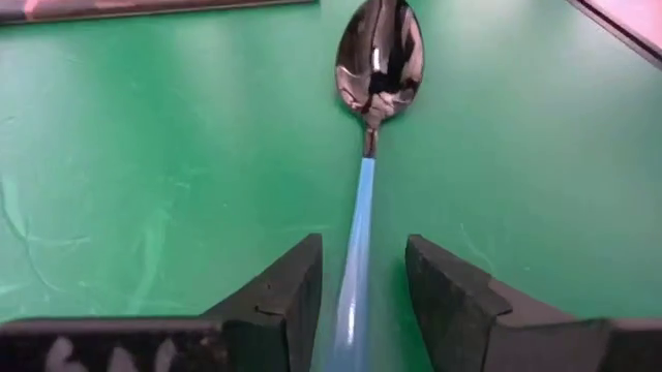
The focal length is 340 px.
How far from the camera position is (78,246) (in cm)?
11.8

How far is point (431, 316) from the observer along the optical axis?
0.084m

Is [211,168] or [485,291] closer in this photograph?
[485,291]

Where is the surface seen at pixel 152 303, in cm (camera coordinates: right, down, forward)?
(-6.0, 3.8, 11.0)

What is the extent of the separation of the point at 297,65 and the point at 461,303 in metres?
0.149

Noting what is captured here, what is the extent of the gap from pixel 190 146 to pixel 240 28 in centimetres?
8.9

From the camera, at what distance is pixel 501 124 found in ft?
0.543

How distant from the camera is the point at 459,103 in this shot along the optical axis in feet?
0.563

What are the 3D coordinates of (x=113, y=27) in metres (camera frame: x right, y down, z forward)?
(-0.123, -0.090, 0.185)

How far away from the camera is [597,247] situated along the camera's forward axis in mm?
132

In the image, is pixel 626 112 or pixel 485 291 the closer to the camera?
pixel 485 291

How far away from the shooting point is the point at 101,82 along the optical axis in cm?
16.2

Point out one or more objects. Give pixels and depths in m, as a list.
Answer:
- dark-bowled spoon (374, 93): 0.149 m

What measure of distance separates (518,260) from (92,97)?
0.655 feet

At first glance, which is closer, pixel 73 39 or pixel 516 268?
pixel 516 268

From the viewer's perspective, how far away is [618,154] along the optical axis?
0.524 ft

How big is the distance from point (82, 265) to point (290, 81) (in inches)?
4.68

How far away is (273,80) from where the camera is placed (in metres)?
0.172
